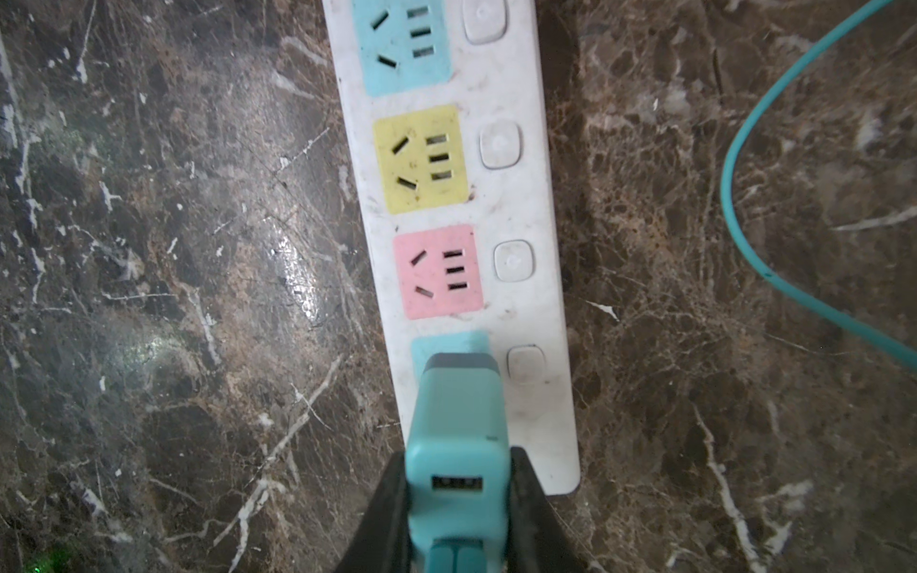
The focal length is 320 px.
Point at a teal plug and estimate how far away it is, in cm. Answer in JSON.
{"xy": [456, 456], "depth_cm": 7.5}
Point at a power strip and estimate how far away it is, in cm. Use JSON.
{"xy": [437, 64], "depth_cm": 11.9}
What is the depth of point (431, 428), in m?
0.079
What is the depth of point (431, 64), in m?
0.119
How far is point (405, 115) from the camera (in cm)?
12.3
